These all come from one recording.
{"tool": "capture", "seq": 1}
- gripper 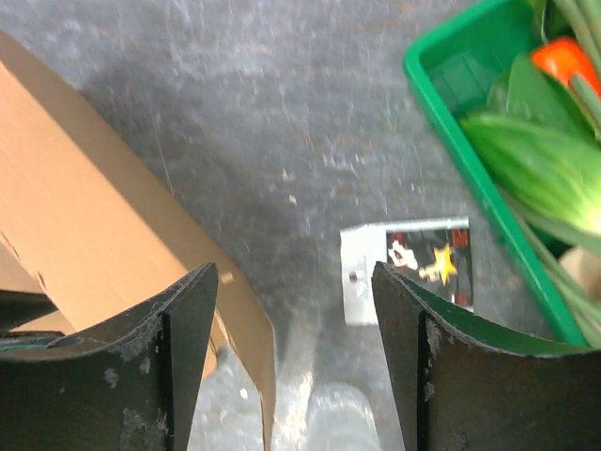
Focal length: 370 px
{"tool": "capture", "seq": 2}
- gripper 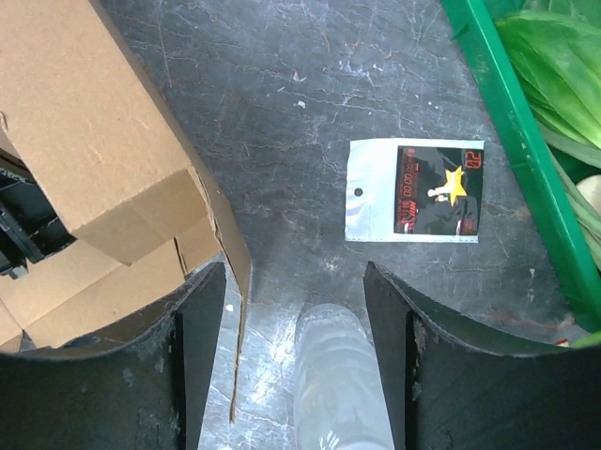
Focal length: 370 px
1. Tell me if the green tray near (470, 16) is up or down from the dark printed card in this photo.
up
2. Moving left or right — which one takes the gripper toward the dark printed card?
right
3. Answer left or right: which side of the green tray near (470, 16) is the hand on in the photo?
left
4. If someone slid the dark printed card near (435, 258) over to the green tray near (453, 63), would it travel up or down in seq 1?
up
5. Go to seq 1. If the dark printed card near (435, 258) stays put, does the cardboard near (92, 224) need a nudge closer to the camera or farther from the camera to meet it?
farther
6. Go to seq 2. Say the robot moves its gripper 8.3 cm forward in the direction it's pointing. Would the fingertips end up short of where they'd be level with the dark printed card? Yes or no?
yes
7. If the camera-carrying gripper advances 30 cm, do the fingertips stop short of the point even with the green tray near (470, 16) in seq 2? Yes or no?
no
